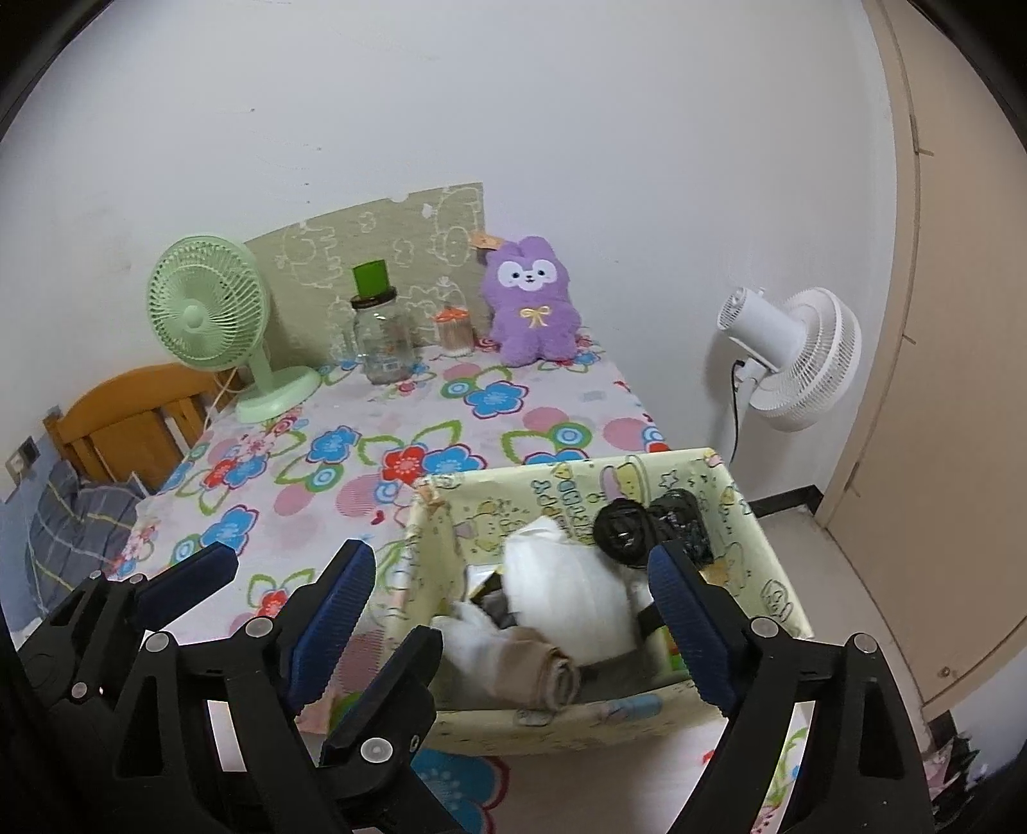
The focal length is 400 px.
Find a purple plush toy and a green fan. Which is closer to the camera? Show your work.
Purple plush toy: at (526, 282), depth ≈ 56.2 cm
Green fan: at (208, 305), depth ≈ 39.9 cm
Comparison: 39.9 < 56.2
Closer to the camera: green fan
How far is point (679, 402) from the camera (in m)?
0.834
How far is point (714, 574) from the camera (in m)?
0.212
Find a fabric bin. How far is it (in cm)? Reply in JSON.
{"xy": [461, 516], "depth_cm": 25.8}
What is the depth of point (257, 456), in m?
0.472
